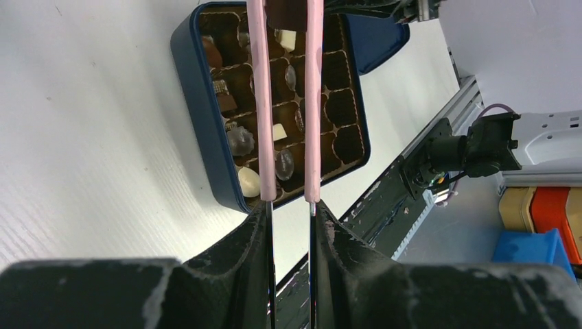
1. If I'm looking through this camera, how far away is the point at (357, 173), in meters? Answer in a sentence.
From where the picture was taken, the point at (357, 173) is about 0.436 meters away.
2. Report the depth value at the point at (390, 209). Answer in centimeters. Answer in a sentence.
Measured from the camera, the point at (390, 209) is 47.5 centimeters away.
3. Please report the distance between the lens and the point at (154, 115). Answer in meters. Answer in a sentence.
Along the camera's viewing axis, the point at (154, 115) is 0.269 meters out.
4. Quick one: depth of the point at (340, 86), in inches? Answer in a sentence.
The point at (340, 86) has a depth from the camera of 13.4 inches.
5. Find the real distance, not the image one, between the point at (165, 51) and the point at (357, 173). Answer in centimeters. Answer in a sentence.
The point at (357, 173) lies at a distance from the point at (165, 51) of about 29.2 centimeters.
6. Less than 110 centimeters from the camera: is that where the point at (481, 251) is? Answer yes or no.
Yes.
